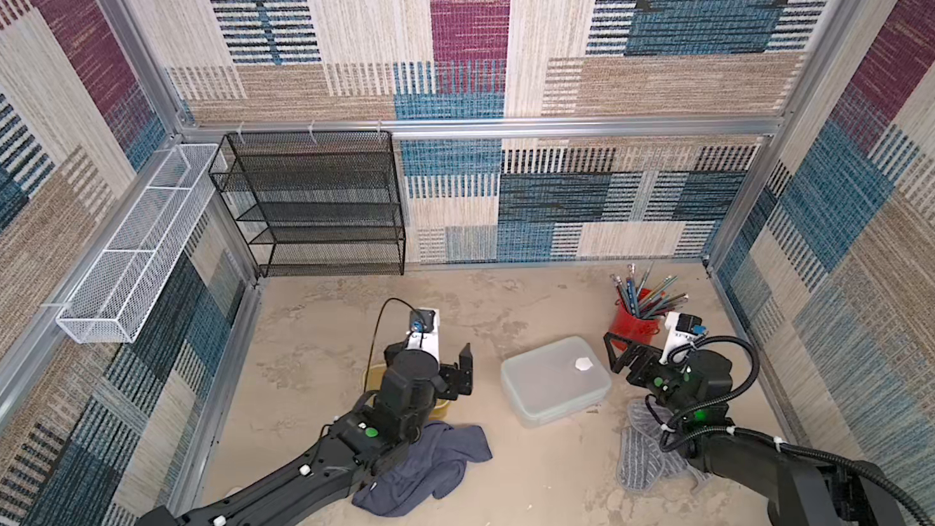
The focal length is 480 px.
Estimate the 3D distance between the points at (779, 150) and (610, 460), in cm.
72.1
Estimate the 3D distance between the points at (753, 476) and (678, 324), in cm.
29.0
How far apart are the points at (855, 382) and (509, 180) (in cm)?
75.2
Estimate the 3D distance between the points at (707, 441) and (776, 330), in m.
0.524
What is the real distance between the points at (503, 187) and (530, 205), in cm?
8.4
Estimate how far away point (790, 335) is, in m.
0.988
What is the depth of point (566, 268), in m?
1.243
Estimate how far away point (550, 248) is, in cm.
124.4
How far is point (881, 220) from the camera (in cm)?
76.0
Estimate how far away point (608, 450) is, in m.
0.923
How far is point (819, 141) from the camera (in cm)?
89.2
